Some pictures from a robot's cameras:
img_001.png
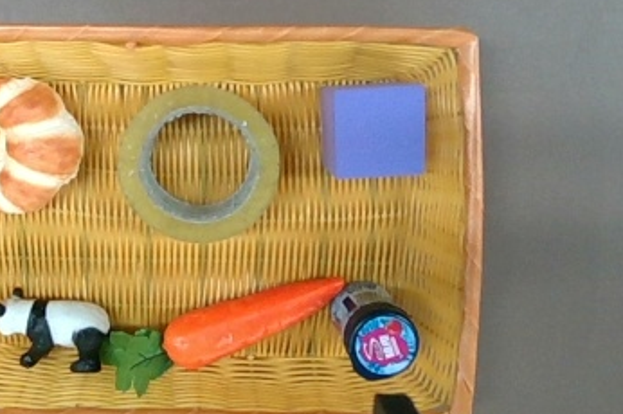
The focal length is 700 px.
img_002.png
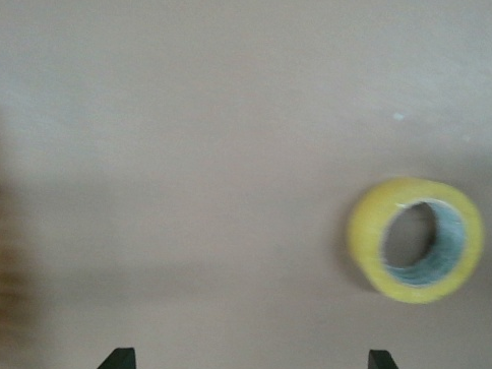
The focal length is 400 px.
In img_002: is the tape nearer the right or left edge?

right

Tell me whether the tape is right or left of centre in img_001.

left

